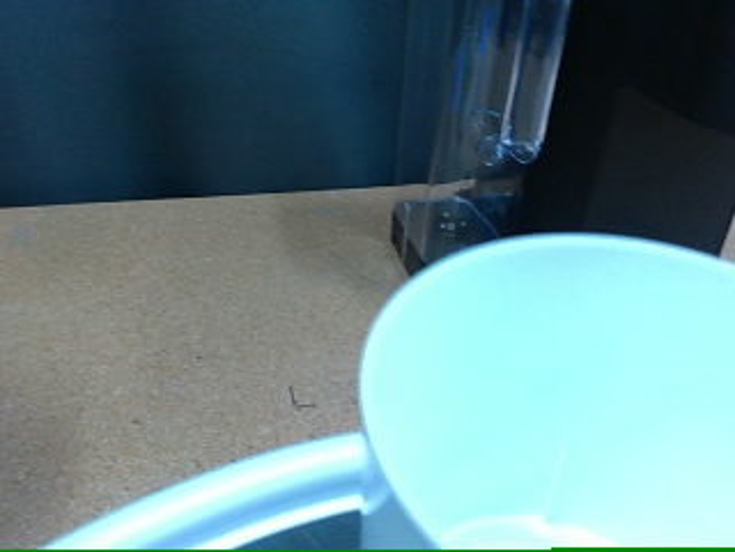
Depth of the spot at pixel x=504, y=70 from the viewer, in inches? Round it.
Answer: It's about 17in away.
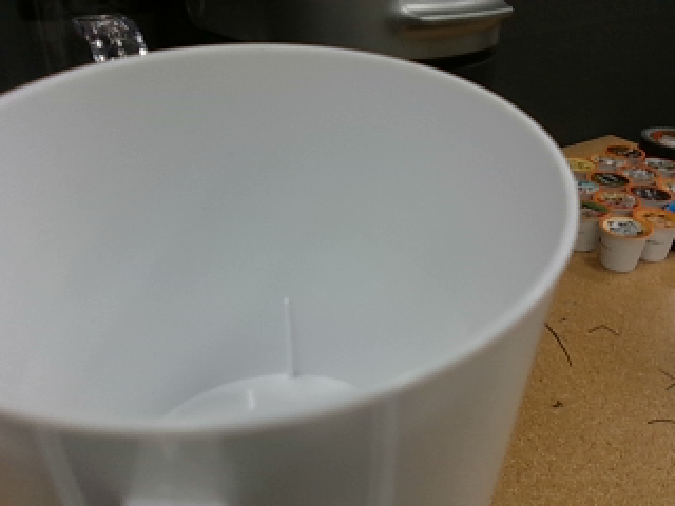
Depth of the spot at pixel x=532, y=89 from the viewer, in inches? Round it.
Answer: It's about 34in away.
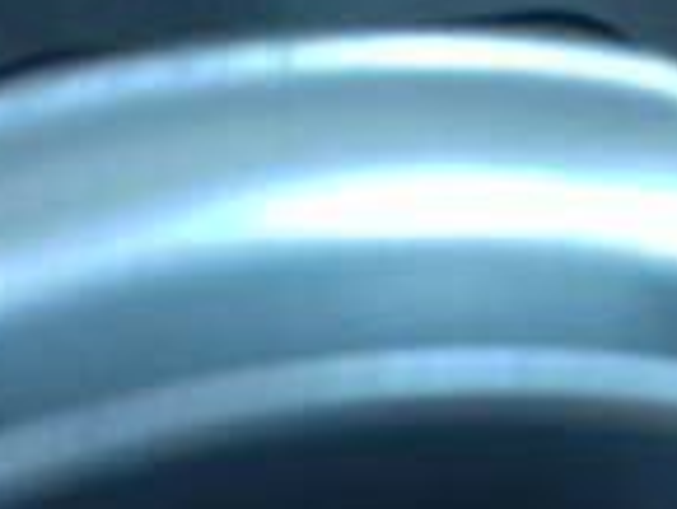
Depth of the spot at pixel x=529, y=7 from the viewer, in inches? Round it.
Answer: It's about 16in away.
